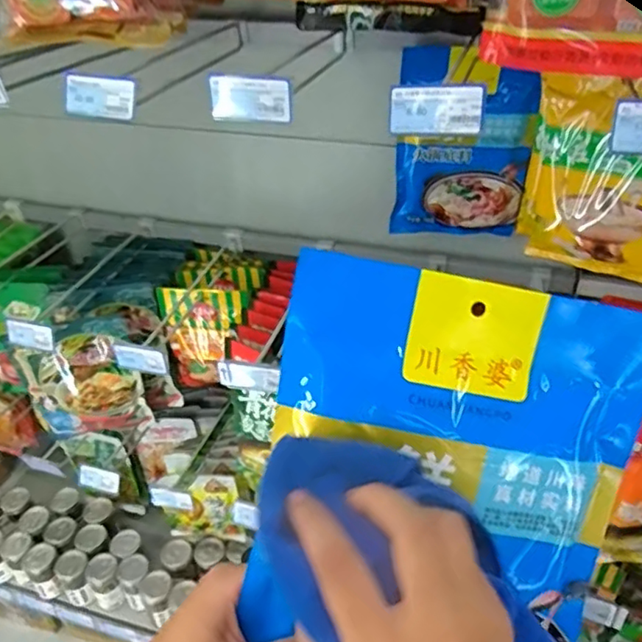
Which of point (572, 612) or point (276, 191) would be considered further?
point (276, 191)

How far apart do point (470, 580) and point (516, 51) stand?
43.5 cm

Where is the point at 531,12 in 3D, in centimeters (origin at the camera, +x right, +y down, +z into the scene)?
(17.1, -25.2, 48.1)

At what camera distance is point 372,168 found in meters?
1.031

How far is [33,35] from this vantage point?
2.179 ft

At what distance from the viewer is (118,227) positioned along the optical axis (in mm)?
1181

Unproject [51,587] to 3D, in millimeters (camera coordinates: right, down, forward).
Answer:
(-582, 576, 1272)

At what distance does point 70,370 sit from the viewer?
989mm

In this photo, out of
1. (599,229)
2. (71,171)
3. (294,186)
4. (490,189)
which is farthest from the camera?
(71,171)

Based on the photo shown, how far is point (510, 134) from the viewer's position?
2.748 feet

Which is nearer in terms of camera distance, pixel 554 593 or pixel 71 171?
pixel 554 593

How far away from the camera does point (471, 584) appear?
23.8 centimetres

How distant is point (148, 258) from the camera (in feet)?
3.615

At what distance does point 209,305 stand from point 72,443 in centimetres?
47.0

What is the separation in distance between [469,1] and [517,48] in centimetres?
14.9

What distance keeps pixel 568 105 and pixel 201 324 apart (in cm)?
65.3

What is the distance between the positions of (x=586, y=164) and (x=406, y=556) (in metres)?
0.656

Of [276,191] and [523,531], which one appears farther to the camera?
[276,191]

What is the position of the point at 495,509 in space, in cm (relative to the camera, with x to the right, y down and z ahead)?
(9.0, 9.8, 30.6)

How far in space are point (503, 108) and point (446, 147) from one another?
0.090m

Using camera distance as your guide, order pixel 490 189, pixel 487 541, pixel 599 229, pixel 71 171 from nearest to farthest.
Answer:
pixel 487 541
pixel 599 229
pixel 490 189
pixel 71 171

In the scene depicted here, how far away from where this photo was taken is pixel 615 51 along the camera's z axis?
47.5 cm

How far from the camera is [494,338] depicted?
1.004ft
